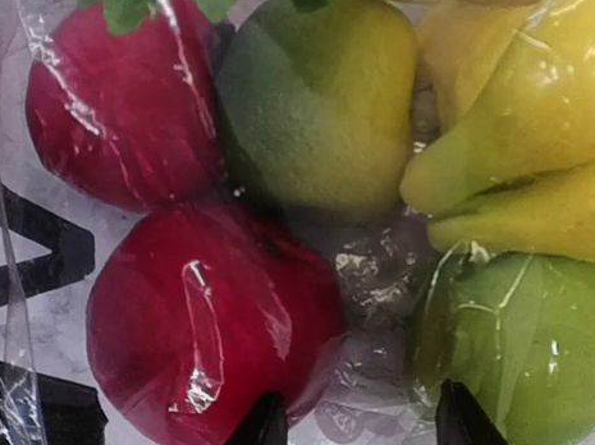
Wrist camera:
Q1. If the photo is revealed on screen with an upward wipe, which of the pear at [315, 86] or the red apple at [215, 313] shows up first?
A1. The red apple.

Q2. In this frame rotated by 180 degrees, is the red apple to the left or right of the pear?
A2. Right.

Q3. Is it false or true that the pear lies on the side of the red apple opposite the right?
A3. False.

